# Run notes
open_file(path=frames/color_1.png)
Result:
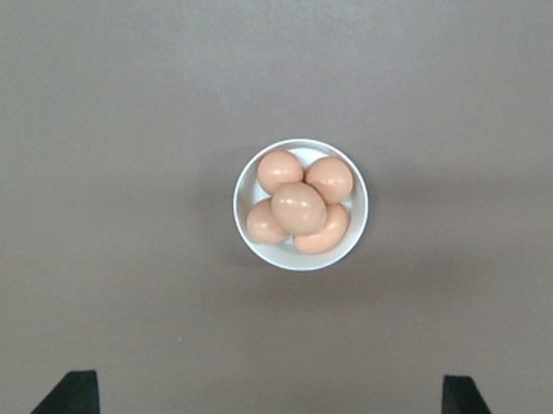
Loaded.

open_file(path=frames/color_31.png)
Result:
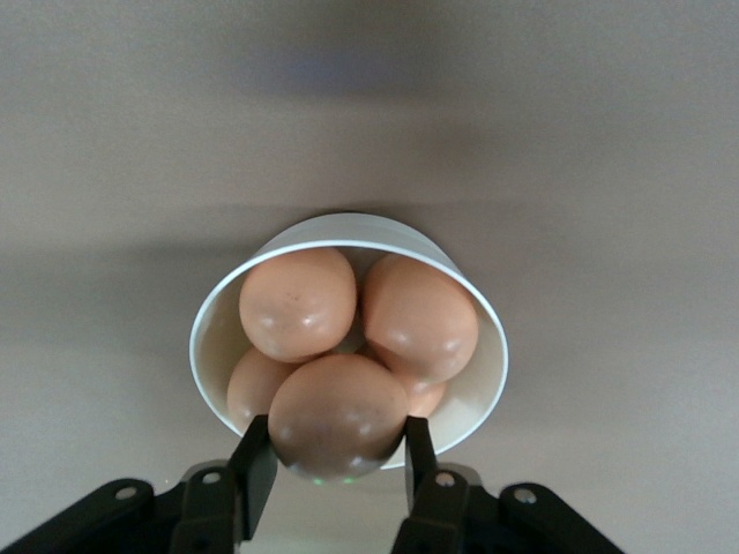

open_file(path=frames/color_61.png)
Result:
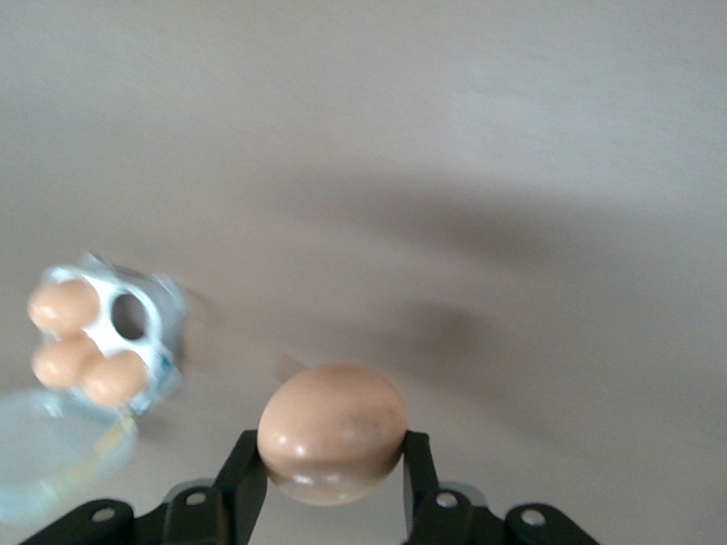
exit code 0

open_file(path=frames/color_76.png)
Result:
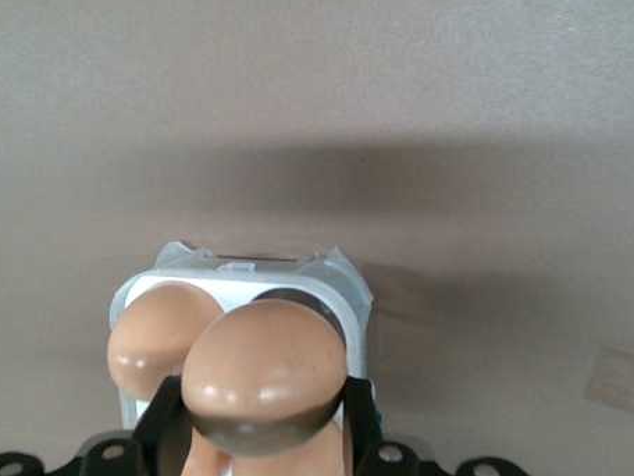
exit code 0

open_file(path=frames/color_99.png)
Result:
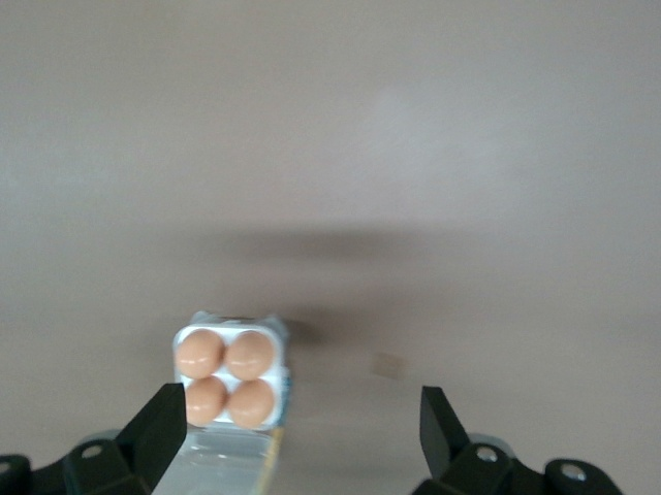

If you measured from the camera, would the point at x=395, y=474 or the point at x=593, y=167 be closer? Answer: The point at x=593, y=167.
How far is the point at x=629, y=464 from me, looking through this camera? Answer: 0.37 m.
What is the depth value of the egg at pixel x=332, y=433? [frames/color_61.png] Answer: 0.13 m.
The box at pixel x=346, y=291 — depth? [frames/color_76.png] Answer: 0.21 m.
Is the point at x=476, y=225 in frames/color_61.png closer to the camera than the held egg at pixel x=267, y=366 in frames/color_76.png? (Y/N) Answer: N.
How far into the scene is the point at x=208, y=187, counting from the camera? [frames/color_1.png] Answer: 0.57 m.
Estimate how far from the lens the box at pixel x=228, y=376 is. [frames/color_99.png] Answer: 0.37 m.
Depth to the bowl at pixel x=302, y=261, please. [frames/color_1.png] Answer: 0.54 m.
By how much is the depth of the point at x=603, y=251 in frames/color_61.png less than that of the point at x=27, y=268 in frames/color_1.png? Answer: 0.32 m.
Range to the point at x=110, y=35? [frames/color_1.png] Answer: 0.55 m.
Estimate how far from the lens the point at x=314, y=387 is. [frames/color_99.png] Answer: 0.39 m.
